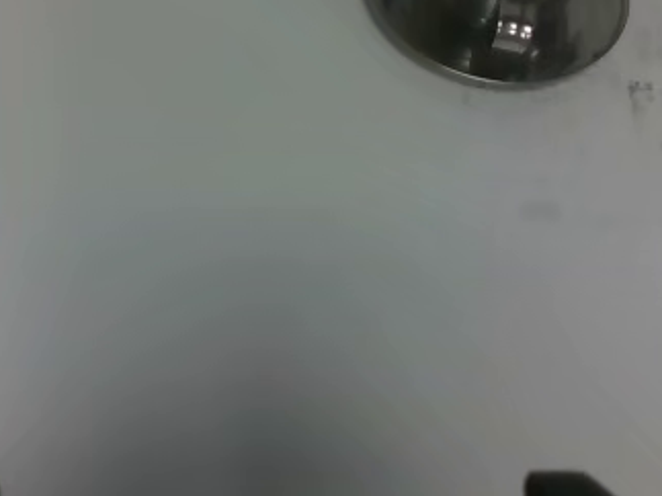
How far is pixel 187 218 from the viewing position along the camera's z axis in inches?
16.43

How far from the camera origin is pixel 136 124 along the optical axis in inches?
17.18

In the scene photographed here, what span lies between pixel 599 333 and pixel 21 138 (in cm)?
20.6

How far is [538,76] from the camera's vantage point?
0.462 meters

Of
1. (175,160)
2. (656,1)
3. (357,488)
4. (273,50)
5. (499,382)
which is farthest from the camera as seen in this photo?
(656,1)

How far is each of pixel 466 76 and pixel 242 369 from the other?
0.477 ft

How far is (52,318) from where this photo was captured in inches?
15.30

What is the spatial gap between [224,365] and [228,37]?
139 mm

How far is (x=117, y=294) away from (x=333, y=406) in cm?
7.8

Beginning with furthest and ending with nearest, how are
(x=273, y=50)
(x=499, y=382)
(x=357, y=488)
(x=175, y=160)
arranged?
(x=273, y=50)
(x=175, y=160)
(x=499, y=382)
(x=357, y=488)

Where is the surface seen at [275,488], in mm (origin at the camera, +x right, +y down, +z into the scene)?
(-16, 71, 369)

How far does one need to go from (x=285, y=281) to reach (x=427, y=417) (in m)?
0.063

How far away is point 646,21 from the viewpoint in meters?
0.500

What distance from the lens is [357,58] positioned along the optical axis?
0.469 meters

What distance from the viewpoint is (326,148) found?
0.443 metres

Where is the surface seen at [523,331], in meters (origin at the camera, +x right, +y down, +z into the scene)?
(0.062, 0.027, 0.412)

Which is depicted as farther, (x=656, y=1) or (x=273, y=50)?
(x=656, y=1)

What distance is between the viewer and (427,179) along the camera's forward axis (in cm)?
44.2

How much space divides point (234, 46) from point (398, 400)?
0.504ft

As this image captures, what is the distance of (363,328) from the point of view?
40.4 centimetres

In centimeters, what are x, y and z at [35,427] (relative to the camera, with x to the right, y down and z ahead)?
(-8.8, 5.4, 36.9)

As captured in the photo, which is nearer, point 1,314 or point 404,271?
point 1,314
